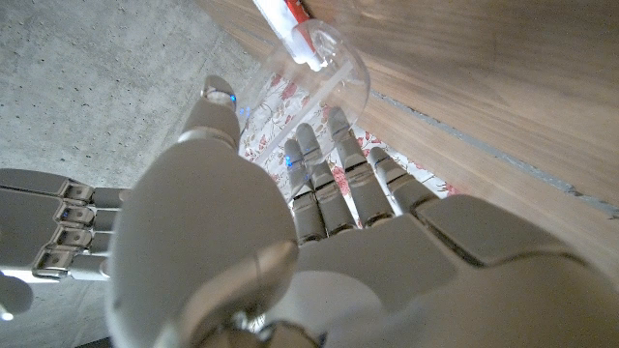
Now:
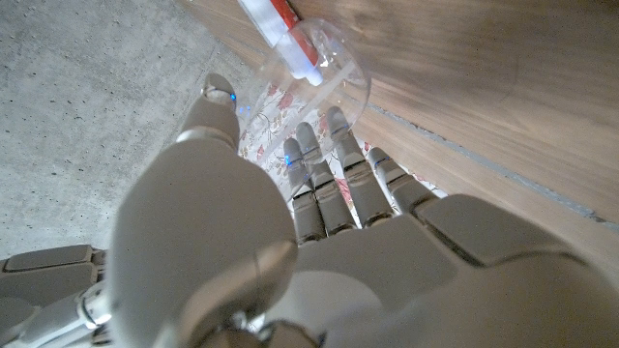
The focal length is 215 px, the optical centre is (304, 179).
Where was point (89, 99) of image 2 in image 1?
[95, 86]
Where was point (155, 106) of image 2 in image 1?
[159, 95]
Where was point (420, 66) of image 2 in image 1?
[413, 47]
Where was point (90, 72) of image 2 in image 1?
[96, 59]
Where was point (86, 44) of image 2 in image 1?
[92, 32]
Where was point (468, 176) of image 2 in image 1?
[462, 160]
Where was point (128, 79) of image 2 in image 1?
[133, 67]
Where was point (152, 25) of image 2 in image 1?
[156, 13]
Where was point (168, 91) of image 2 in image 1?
[172, 80]
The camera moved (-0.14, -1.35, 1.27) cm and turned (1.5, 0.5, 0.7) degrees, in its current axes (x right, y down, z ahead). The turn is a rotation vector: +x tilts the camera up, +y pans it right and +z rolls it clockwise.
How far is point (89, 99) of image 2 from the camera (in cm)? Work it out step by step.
Match in image 1: (95, 86)
Lens distortion: small, but non-square pixels can throw off triangulation
Estimated depth: about 59.4 cm
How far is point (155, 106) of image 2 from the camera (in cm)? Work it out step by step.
Match in image 1: (159, 95)
Lens distortion: small, but non-square pixels can throw off triangulation
Estimated depth: about 69.4 cm
